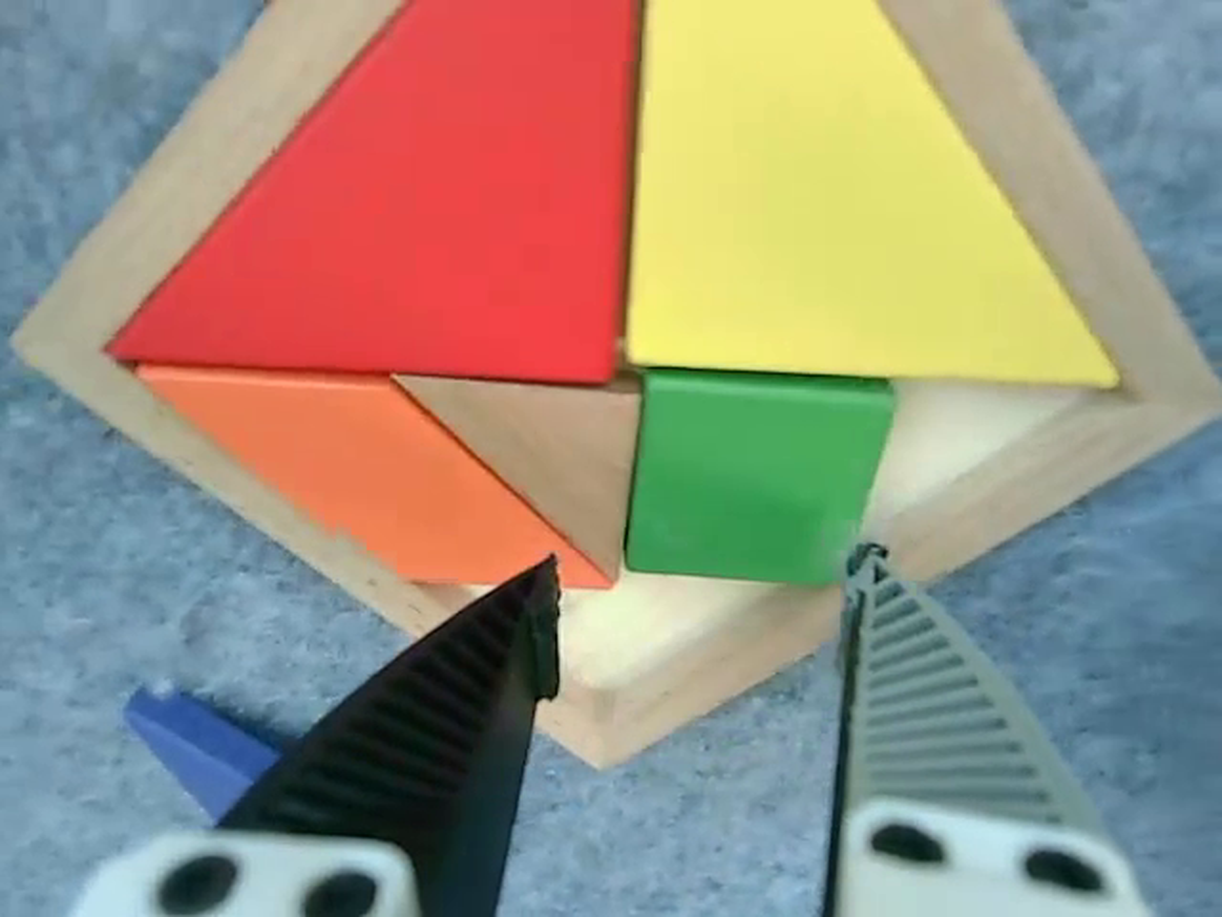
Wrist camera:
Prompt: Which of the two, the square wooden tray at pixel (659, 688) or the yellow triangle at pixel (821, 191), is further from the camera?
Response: The square wooden tray.

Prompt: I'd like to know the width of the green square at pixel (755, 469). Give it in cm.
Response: 3.5 centimetres.

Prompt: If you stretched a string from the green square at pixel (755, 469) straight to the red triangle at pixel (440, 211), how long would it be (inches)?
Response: 2.2 inches.

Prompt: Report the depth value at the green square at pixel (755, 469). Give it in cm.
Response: 12.5 centimetres.

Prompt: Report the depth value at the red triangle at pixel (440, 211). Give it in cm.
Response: 10.6 centimetres.

